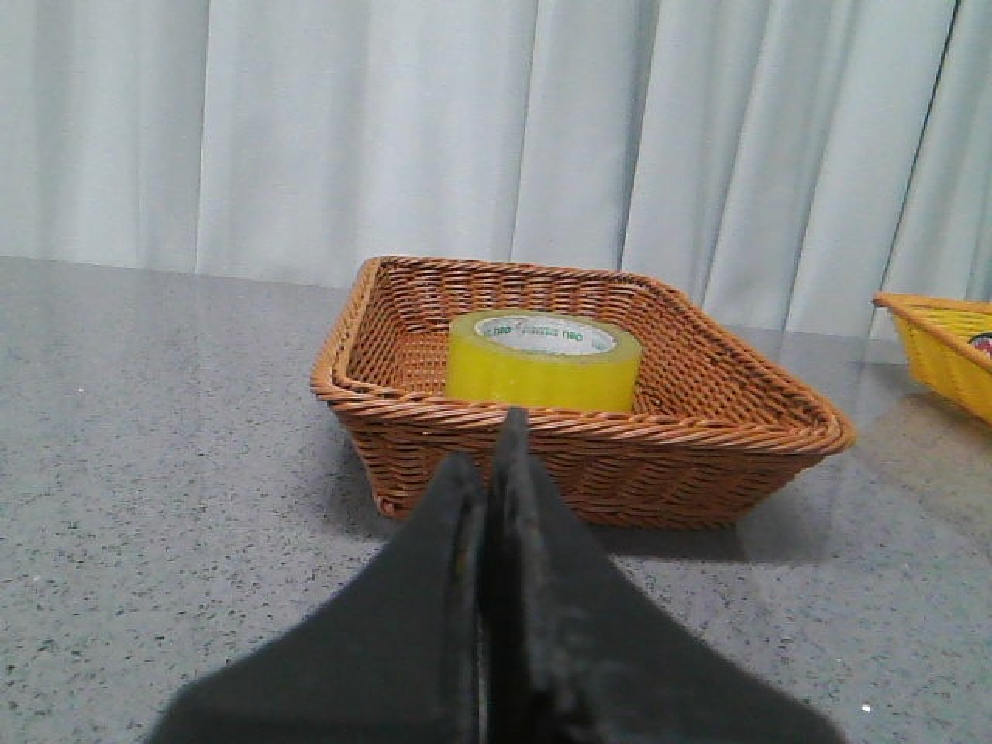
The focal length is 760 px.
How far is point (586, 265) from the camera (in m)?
0.796
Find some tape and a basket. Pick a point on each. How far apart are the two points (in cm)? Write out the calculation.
Tape: pixel (521, 357), depth ≈ 38.9 cm
Basket: pixel (721, 430), depth ≈ 31.2 cm
Offset across the image ≈ 8.4 cm
Depth offset = 38.9 − 31.2 = 7.7 cm
Distance = √(offset across the image² + depth offset²) = √(8.4² + 7.7²) = 11.4 cm
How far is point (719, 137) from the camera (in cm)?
76.8
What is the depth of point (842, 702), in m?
0.261
